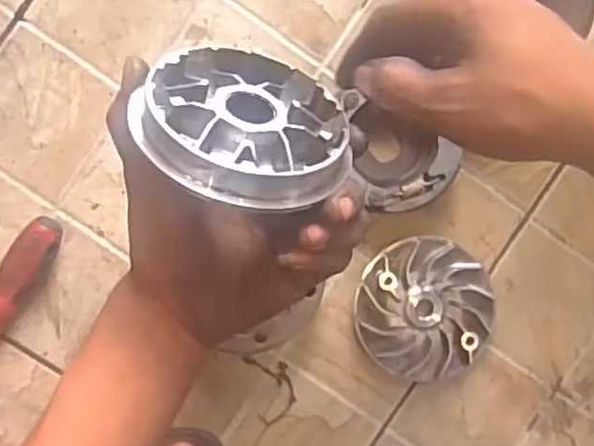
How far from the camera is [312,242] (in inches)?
12.22

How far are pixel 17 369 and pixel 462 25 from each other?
40.4 centimetres

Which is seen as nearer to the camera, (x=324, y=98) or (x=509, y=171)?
(x=324, y=98)

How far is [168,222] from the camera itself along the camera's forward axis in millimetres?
339

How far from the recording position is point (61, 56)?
0.507 m

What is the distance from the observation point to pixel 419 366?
0.532 m

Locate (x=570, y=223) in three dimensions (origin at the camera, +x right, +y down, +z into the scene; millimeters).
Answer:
(220, 0, 552)

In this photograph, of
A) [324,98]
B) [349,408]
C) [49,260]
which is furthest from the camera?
[349,408]

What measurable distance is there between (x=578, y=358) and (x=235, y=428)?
11.03 inches

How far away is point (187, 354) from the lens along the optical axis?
353mm

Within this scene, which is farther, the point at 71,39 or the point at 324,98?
the point at 71,39

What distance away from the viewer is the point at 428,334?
532 mm

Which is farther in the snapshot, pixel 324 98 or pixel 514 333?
pixel 514 333

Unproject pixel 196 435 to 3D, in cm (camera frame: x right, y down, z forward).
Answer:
(-7.5, 15.8, 51.1)

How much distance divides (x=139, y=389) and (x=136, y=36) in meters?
0.282

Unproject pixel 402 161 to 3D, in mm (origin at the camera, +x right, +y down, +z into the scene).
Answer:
(81, -47, 532)

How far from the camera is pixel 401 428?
54.3 cm

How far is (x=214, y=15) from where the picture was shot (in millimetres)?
517

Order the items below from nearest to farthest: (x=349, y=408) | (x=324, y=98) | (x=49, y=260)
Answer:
(x=324, y=98)
(x=49, y=260)
(x=349, y=408)

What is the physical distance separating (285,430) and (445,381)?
0.433ft

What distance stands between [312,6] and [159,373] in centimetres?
31.0

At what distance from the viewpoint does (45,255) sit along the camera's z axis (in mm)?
483

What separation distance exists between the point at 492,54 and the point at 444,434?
354 millimetres
